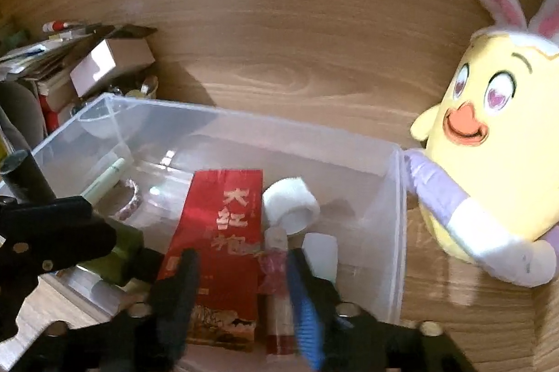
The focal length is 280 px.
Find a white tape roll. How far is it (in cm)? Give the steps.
Position in the image: (290, 204)
Endpoints: (266, 218), (311, 194)
Span in the image = sqrt((311 - 266)^2 + (218 - 194)^2) = 51 px
Real span: about 3.4 cm
Distance = focal length * real span / span in the image = 280 * 3.4 / 51 = 18.7 cm
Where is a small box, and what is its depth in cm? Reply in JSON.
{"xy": [114, 57], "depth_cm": 24.3}
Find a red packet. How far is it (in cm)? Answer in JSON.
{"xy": [221, 215], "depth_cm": 18.7}
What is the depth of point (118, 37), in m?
0.252
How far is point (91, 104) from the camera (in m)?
0.227
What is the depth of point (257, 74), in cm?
28.3
